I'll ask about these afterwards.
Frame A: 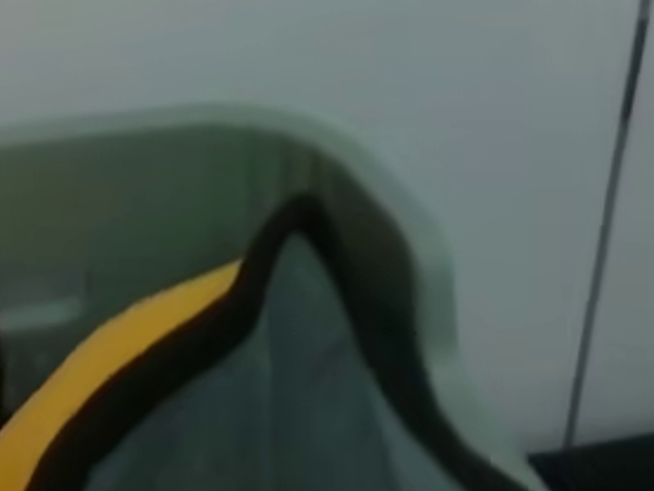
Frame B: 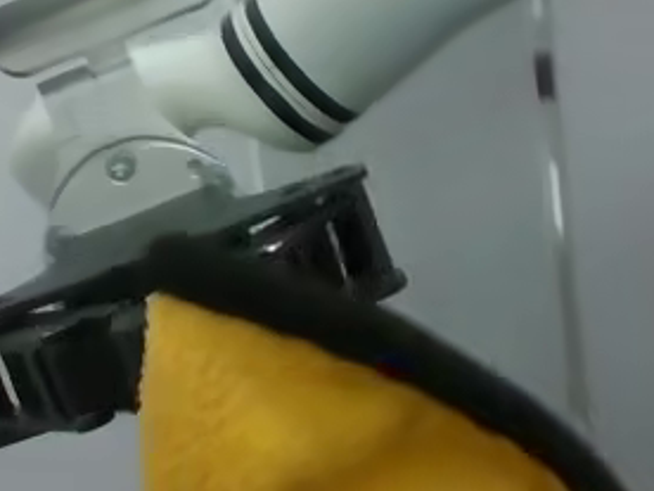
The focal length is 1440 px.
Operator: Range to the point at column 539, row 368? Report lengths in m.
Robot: 1.308 m.
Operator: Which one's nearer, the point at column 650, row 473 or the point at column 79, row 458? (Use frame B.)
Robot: The point at column 79, row 458.
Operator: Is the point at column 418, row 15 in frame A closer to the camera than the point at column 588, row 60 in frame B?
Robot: Yes.
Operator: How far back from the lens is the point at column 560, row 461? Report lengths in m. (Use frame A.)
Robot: 0.573 m.
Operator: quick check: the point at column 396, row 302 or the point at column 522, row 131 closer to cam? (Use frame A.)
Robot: The point at column 396, row 302.
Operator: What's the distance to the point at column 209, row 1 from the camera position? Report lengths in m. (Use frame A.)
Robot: 0.418 m.
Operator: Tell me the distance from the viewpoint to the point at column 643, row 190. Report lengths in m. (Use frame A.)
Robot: 0.521 m.
